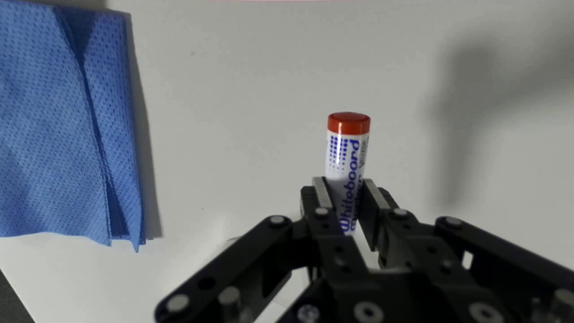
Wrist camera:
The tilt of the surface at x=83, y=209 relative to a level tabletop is 2 degrees.
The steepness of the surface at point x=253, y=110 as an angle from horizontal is 0 degrees.
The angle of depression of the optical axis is 59 degrees.
